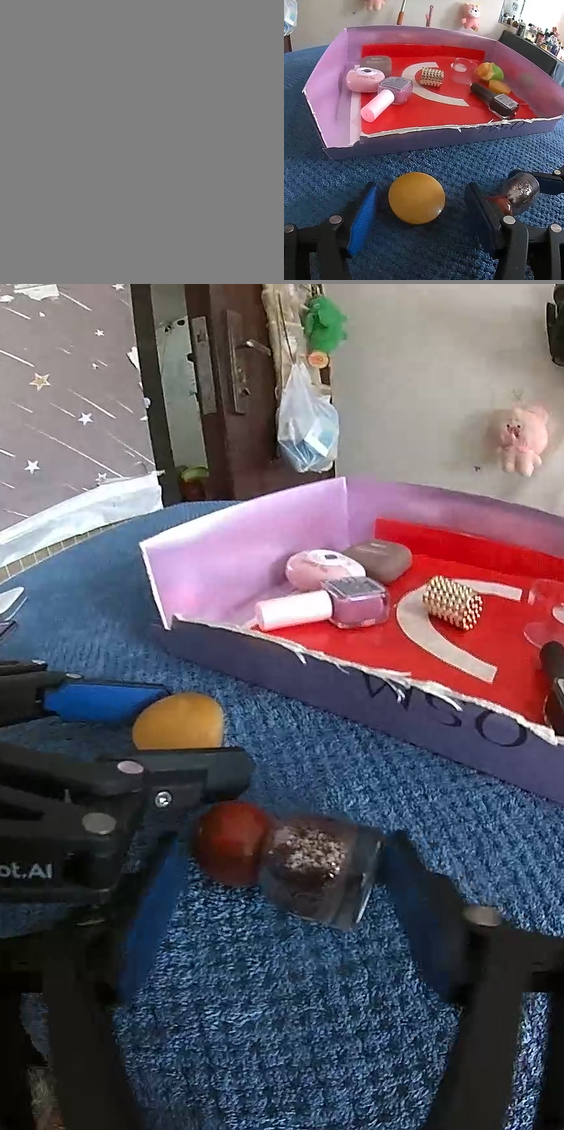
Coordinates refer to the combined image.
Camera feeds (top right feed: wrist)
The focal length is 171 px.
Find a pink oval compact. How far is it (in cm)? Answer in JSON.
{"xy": [365, 78], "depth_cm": 18.7}
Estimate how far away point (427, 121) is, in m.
0.182
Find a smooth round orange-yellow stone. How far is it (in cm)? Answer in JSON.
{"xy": [416, 197], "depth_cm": 10.3}
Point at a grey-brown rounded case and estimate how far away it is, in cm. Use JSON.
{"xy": [375, 63], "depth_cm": 22.7}
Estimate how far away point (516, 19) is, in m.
1.154
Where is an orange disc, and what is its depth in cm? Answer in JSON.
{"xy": [499, 85], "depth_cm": 23.8}
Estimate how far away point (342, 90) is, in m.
0.204
